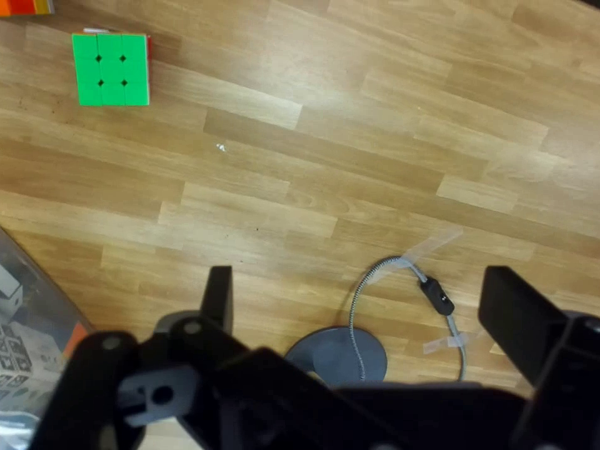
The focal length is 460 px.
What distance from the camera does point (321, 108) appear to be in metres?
0.475

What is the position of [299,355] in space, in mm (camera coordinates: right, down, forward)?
(-2, 170, 594)

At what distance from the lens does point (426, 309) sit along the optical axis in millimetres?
621

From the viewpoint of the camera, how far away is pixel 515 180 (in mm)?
562

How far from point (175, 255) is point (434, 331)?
1.201ft

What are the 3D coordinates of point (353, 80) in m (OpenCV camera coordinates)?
(0.053, -0.146, 0.470)

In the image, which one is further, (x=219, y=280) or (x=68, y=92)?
(x=68, y=92)

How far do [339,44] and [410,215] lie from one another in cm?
21.5

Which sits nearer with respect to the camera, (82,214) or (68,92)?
(68,92)

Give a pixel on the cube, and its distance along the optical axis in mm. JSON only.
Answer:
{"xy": [112, 70], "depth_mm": 363}

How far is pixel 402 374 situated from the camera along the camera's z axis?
0.663 meters

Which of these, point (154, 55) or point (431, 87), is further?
point (431, 87)

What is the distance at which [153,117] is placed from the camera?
1.455 feet

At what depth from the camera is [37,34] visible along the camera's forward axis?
391mm

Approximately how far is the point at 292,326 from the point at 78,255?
10.68 inches

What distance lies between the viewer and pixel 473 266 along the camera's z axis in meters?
0.606

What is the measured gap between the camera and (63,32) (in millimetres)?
395

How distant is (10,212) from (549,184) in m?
0.611
